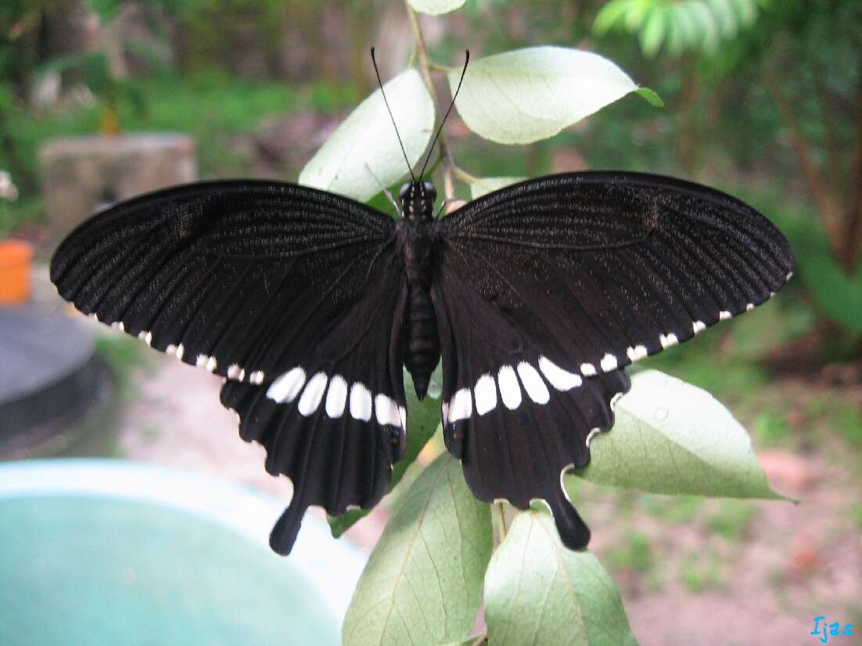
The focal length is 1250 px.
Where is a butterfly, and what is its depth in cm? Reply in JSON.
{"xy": [422, 308], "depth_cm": 18.2}
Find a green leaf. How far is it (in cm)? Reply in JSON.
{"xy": [675, 444], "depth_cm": 14.6}
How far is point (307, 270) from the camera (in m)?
0.18
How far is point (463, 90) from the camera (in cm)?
16.9
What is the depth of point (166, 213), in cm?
16.3
